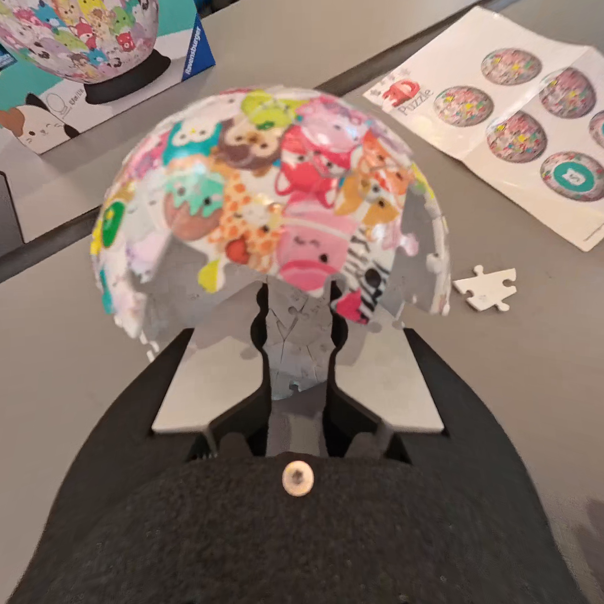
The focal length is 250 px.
How far is pixel (529, 596) from me, looking through this camera? (in metres) Answer in a sentence.
In this image, the depth of pixel (529, 596) is roughly 0.036 metres.

How far is pixel (187, 271) from where the picture was taken? (in metres) Answer in a sentence.
The photo places pixel (187, 271) at a depth of 0.063 metres.

Give me the range from the camera to pixel (97, 23). (in metres) Answer in a sentence.
The photo places pixel (97, 23) at a depth of 0.191 metres.

Compute the depth of pixel (149, 99) in camera coordinates. (in metres) Answer in a sentence.
Along the camera's viewing axis, pixel (149, 99) is 0.246 metres out.

camera to pixel (590, 104) distance pls
(in metres) Answer in a sentence.
From where the picture was taken, pixel (590, 104) is about 0.201 metres away.

